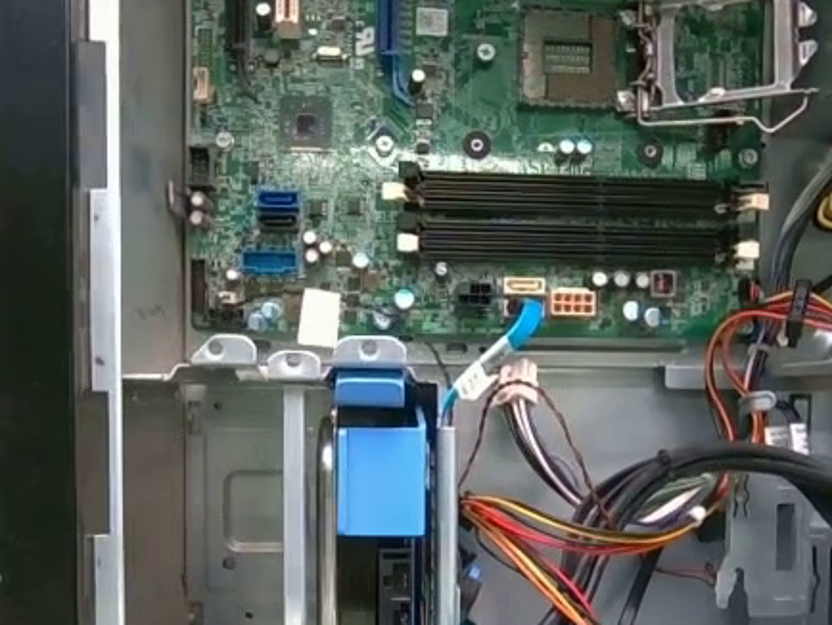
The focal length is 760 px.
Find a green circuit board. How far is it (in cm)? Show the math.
Position in the image: (307, 106)
Opposite edges: (188, 146), (760, 146)
Size in pixels = 760 - 188 = 572 px
Real size ≈ 24.2 cm
Distance from the camera = focal length × real size / size in pixels = 760 × 24.2 / 572 = 32.2 cm
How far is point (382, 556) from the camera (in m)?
0.19
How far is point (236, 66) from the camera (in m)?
0.31
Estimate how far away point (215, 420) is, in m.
0.33
